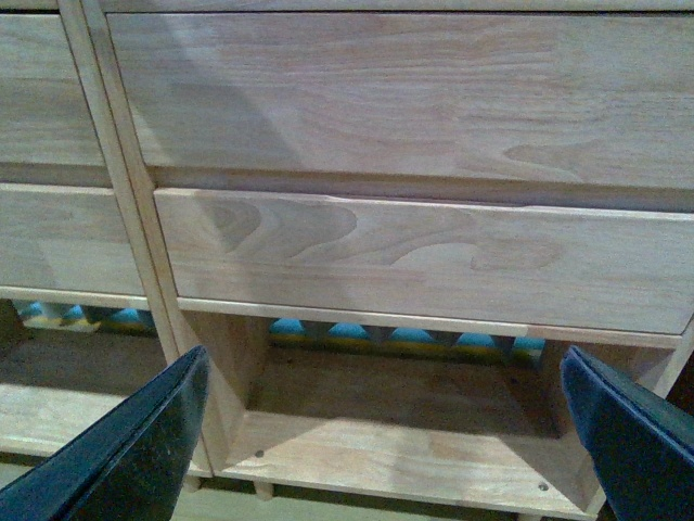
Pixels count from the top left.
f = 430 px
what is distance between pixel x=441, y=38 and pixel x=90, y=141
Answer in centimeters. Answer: It's about 34.3 cm.
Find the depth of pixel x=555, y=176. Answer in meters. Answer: Estimated at 0.390 m.
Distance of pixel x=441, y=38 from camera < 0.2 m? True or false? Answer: false
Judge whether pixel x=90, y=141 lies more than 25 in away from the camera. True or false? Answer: false
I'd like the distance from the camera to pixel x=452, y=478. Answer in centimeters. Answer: 71.1 cm, roughly.
